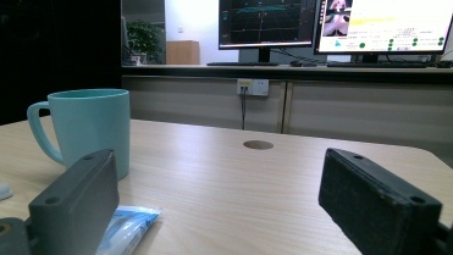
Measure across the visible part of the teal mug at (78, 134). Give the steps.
True size ≈ 11.3 cm
Edges: (33, 134), (128, 134)
Apparent size = 128 − 33 = 95 px
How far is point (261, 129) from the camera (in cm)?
151.1
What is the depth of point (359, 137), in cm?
134.9
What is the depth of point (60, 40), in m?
1.182
